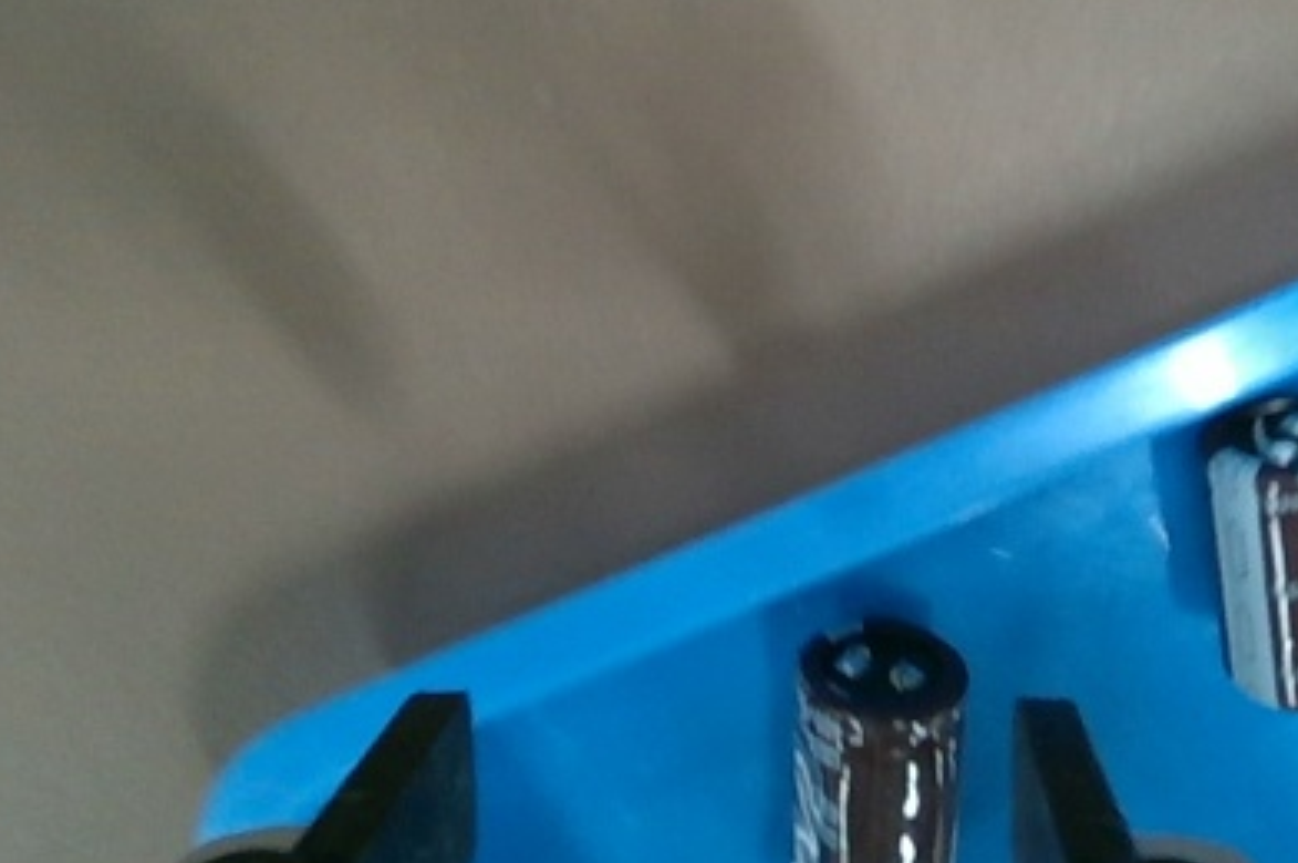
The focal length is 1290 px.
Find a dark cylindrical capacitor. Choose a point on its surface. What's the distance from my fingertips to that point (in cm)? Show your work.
Where the fingertips would meet: pixel (739, 795), depth ≈ 16.4 cm
Dark cylindrical capacitor: pixel (881, 685), depth ≈ 21.9 cm
Ahead = object depth - fingertip depth = 21.9 - 16.4 = 5.5 cm
Right of the fingertips ≈ 2.1 cm
Down from the fingertips ≈ 0.2 cm
Distance = √(ahead² + right² + down²) = √(5.5² + 2.1² + 0.2²) = 5.9 cm
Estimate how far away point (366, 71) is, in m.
0.20
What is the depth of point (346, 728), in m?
0.21
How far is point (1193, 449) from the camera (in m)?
0.23
